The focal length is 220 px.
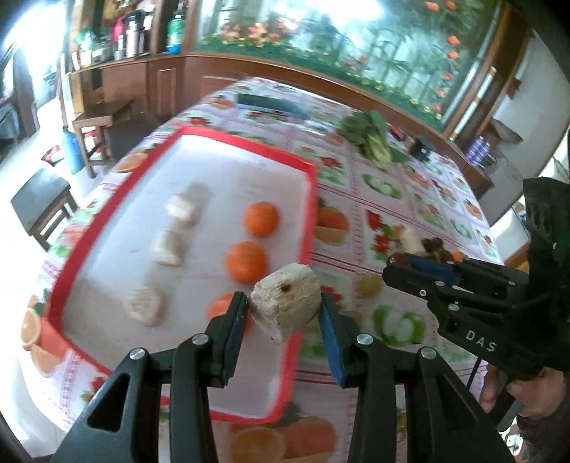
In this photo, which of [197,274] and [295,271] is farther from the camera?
[197,274]

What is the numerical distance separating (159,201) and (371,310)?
9.93 inches

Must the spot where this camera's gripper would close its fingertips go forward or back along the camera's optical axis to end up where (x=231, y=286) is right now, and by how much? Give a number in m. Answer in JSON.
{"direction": "forward", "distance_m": 0.049}

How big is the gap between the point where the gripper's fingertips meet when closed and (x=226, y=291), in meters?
0.07

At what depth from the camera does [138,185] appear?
202 mm

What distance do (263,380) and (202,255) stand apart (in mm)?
119

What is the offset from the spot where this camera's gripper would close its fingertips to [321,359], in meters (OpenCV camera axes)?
(0.033, 0.067, 0.036)

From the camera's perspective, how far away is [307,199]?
260mm

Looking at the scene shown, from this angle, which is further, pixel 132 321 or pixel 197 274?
pixel 197 274

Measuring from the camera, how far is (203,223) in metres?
0.21

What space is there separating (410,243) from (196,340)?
0.905ft

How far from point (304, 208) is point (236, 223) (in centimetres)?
8.3

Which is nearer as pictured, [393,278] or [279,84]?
[393,278]

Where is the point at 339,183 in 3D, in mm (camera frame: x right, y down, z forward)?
(85, -85, 315)

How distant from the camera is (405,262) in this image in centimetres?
16.7

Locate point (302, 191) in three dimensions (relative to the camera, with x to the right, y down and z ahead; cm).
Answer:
(2.5, -6.3, 27.6)

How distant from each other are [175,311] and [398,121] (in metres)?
1.43

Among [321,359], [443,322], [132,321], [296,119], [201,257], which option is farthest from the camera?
[296,119]

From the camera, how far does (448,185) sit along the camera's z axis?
1.568 feet

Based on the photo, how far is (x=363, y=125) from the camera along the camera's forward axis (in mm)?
400

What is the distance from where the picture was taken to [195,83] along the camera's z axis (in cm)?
100.4

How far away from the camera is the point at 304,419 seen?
131 mm

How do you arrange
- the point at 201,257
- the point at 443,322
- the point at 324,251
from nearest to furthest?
the point at 443,322, the point at 201,257, the point at 324,251

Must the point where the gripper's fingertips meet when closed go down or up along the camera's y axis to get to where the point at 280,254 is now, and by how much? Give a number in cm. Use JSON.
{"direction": "up", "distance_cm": 2.2}

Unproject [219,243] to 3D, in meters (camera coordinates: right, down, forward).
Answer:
(-0.060, 0.002, 0.201)

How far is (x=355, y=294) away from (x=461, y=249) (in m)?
0.30

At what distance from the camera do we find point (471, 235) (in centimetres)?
37.2
